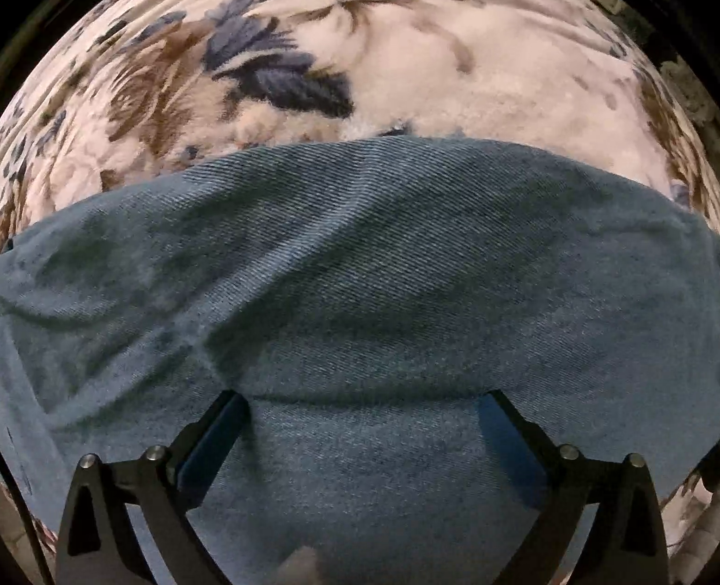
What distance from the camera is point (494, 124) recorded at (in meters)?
0.089

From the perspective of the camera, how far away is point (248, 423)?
0.304 ft

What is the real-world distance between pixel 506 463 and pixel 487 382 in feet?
0.101

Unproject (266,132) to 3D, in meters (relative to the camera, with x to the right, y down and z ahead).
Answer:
(-0.037, -0.064, 0.095)

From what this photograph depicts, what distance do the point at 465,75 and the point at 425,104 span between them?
2.7 cm

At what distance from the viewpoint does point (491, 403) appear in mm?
87

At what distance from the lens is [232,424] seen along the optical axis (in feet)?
0.279

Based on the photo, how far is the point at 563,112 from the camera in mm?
87

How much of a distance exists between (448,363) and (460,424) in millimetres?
26

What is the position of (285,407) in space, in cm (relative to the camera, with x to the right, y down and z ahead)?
(-2.7, 4.1, 9.3)

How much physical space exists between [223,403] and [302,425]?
29mm

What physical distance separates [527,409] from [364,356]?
6.8cm

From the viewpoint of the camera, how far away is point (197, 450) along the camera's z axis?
6.5 cm

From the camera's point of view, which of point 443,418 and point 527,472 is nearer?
point 527,472

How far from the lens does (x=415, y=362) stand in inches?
3.51

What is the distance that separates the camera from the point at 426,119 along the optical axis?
0.303ft

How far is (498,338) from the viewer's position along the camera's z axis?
9.0 centimetres

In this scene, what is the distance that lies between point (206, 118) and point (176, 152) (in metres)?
0.018

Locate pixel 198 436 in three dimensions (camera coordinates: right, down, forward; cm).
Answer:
(-5.0, 4.4, 7.0)

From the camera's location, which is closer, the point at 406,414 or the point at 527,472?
the point at 527,472
